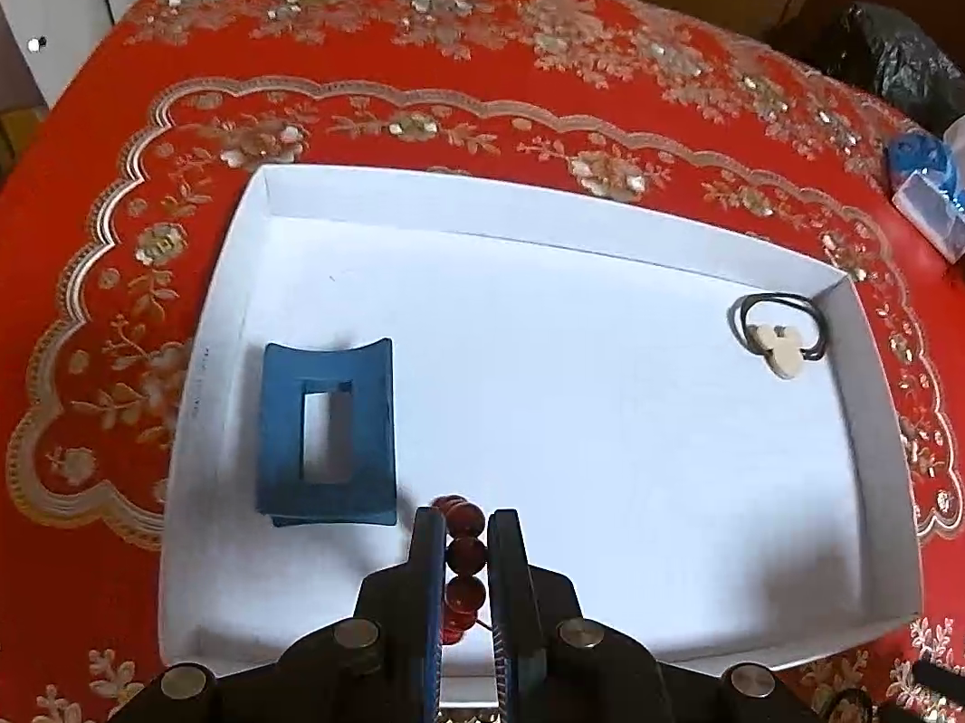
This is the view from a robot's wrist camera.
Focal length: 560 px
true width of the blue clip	4.6 cm
